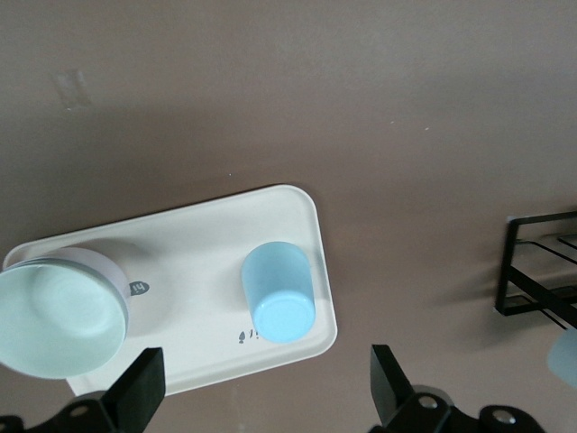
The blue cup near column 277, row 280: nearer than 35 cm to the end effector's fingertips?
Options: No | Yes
Yes
